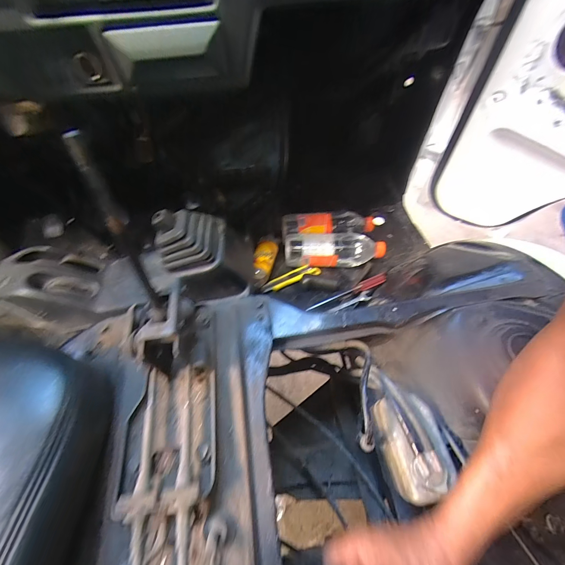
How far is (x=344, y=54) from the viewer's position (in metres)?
0.478

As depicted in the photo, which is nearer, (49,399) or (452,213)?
(49,399)

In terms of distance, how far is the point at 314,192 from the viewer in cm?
107.3

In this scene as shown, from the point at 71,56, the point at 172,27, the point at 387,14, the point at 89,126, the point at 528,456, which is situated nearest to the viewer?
the point at 528,456

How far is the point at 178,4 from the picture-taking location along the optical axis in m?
0.294

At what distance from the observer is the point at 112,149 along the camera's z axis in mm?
591

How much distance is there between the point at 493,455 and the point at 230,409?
0.284 metres

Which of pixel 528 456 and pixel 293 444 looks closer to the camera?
pixel 528 456

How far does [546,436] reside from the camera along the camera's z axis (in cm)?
26.4

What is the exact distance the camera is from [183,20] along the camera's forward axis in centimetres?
30.0

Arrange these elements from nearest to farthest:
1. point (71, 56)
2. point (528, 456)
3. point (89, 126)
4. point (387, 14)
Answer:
point (528, 456) < point (71, 56) < point (387, 14) < point (89, 126)

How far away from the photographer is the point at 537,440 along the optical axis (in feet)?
0.876

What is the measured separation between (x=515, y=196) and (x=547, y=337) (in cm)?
61.3

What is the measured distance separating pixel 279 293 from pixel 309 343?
0.963ft

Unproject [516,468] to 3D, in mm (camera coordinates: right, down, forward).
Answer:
(225, 179, 270)

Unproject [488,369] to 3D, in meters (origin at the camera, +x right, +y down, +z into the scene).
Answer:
(0.268, 0.113, 0.364)

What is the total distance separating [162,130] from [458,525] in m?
0.727

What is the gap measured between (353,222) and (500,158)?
1.259ft

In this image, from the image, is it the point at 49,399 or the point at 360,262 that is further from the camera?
the point at 360,262

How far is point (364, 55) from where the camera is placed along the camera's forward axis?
1.666 ft

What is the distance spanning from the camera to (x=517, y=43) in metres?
0.550

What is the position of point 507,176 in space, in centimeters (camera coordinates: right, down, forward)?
(56.9, -26.8, 70.9)

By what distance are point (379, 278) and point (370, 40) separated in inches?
17.64
